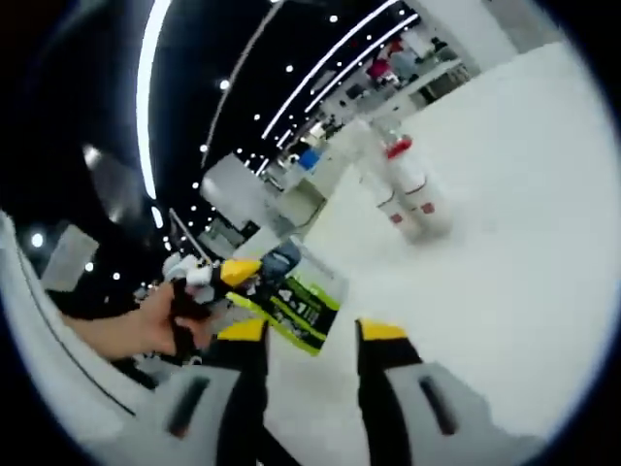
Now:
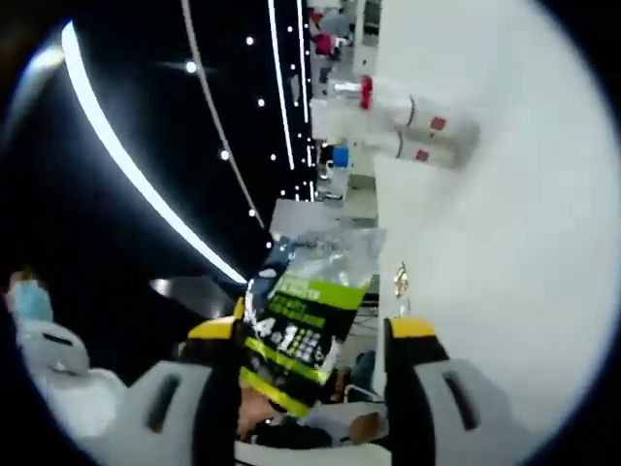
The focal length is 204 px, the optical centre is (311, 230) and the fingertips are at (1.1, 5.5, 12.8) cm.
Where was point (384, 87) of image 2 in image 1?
[415, 156]
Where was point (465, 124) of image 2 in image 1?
[445, 220]
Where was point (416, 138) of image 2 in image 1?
[402, 204]
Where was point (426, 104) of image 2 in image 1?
[431, 190]
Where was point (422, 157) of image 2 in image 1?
[395, 219]
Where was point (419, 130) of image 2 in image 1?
[410, 202]
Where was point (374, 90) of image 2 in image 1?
[406, 151]
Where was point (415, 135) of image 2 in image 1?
[404, 202]
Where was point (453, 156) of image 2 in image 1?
[418, 233]
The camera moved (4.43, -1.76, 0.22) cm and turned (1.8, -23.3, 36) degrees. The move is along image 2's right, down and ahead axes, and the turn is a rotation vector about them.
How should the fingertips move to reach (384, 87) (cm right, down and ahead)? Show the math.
Match in image 1: (415, 156)
Lens distortion: too large to triangulate
Depth by eye ≈ 16.0 cm
Right of the camera ≈ 7.4 cm
Down from the camera ≈ -14.6 cm
From the fingertips = (right, down, depth) - fingertips = (7.4, -14.6, 16.0) - (1.1, 5.5, 12.8) = (6.3, -20.1, 3.2) cm
Between the fingers? no
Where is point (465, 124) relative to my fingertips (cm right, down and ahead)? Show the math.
Match in image 1: (445, 220)
Lens distortion: too large to triangulate
Depth by eye ≈ 14.1 cm
Right of the camera ≈ 15.6 cm
Down from the camera ≈ -10.8 cm
From the fingertips = (right, down, depth) - fingertips = (15.6, -10.8, 14.1) - (1.1, 5.5, 12.8) = (14.5, -16.3, 1.3) cm
Between the fingers? no
